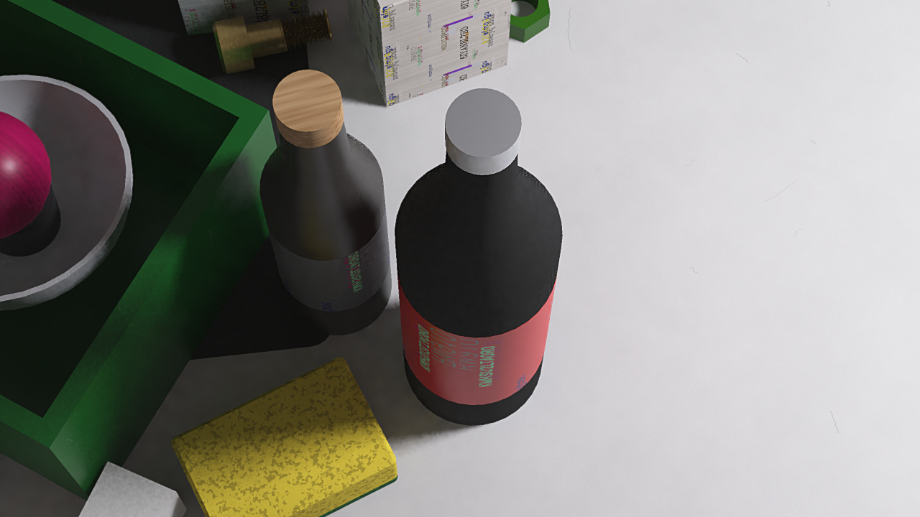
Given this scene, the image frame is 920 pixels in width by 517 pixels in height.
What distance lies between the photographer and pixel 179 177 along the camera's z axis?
1.001 metres

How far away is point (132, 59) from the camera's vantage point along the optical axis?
89.7 centimetres

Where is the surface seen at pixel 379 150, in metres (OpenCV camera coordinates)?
(-0.047, -0.062, 1.014)

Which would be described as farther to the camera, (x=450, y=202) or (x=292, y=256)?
(x=292, y=256)

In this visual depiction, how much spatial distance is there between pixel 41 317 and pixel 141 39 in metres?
0.179

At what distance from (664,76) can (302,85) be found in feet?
1.070

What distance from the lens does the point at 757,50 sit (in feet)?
3.409

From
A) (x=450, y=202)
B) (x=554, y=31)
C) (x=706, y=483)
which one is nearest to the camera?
(x=450, y=202)

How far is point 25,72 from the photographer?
3.283ft

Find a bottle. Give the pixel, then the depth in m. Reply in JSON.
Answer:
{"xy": [476, 268], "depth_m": 0.762}

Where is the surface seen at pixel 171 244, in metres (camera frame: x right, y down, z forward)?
(-0.141, -0.007, 0.861)

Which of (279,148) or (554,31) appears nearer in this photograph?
(279,148)

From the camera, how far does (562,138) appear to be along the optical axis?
3.339 ft

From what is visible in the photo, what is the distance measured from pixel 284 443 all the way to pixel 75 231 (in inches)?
6.35

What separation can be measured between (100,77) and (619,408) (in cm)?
33.2

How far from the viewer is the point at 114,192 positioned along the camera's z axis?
3.046 ft

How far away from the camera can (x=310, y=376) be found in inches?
36.34

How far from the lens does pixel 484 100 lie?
692mm

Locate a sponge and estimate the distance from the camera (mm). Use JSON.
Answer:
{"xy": [290, 450], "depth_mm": 908}
